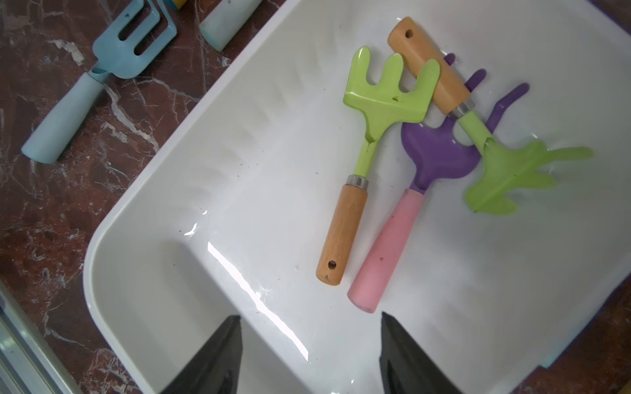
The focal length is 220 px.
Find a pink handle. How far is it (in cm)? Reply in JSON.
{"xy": [392, 238], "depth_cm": 18.1}
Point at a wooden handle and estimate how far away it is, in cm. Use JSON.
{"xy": [342, 230], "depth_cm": 18.3}
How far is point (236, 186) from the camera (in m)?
0.219
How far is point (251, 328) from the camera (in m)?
0.213
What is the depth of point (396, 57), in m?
0.177
